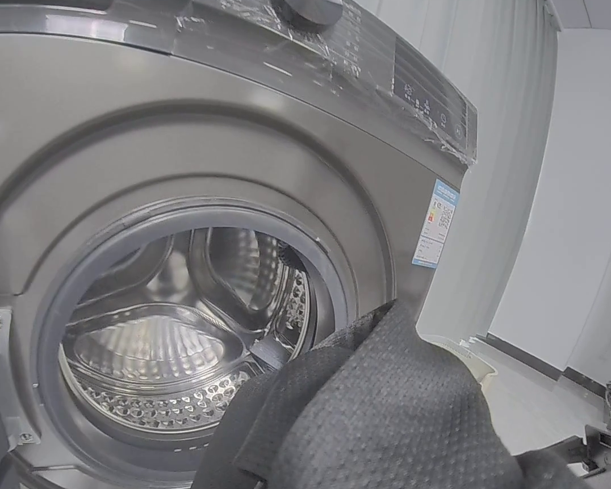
Depth order question: does pixel (159, 320) come after pixel (212, 159) going away from the camera?
yes
Estimate the real-world distance between pixel (159, 320) and pixel (153, 299).
4.5 centimetres
So how far away from us is pixel (153, 299) in this picture?
48.6 centimetres
Let me know the depth of pixel (82, 180).
17.3 centimetres
How far do you reckon pixel (396, 209) is from pixel (212, 159)?
20.4 centimetres
Report the point-to-point distance between pixel (536, 305) and pixel (82, 180).
248.7 centimetres
From the camera's point of view, is pixel (155, 115) or pixel (536, 305) farther away?
pixel (536, 305)
